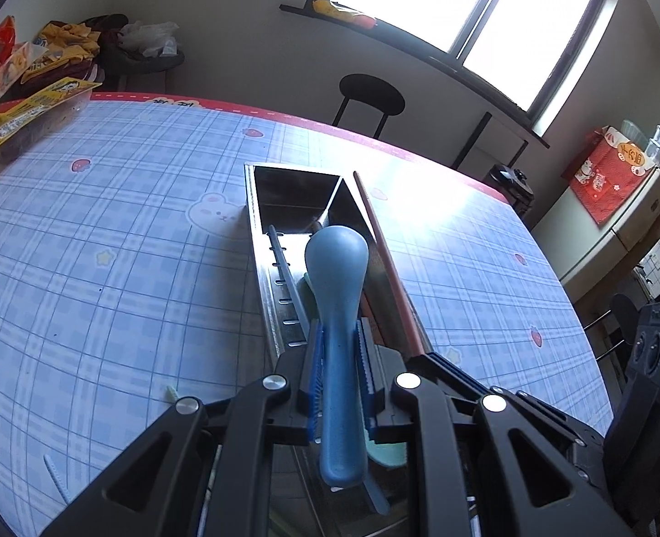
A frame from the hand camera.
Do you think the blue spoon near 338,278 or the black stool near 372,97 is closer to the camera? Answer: The blue spoon
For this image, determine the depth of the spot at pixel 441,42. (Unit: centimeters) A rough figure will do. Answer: Approx. 91cm
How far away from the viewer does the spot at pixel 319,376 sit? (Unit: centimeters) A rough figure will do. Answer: Approx. 9cm
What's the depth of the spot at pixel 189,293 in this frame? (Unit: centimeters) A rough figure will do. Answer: Approx. 17cm
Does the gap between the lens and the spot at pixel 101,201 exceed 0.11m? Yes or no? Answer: Yes
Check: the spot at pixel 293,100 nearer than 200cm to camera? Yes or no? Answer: Yes
